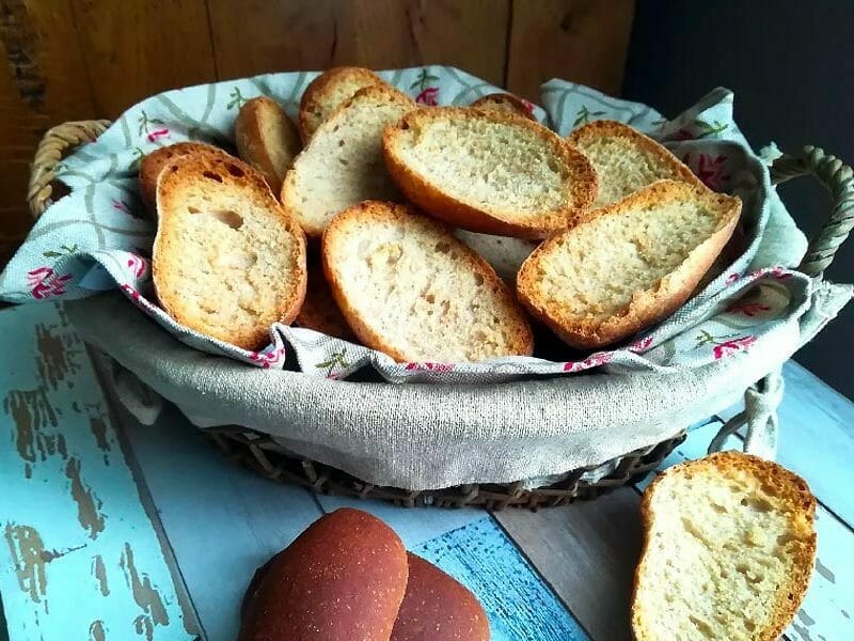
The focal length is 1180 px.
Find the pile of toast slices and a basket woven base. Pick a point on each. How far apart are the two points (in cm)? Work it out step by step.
Pile of toast slices: pixel (426, 225), depth ≈ 60.4 cm
Basket woven base: pixel (457, 496), depth ≈ 55.1 cm
Difference across the image ≈ 13.1 cm
Depth difference = 60.4 − 55.1 = 5.3 cm
Straight-line distance = √(difference across the image² + depth difference²) = √(13.1² + 5.3²) = 14.1 cm
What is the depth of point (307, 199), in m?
0.623
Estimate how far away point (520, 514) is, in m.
0.559
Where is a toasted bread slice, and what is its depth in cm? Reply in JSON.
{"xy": [628, 262], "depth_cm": 58.6}
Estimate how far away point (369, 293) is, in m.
0.572
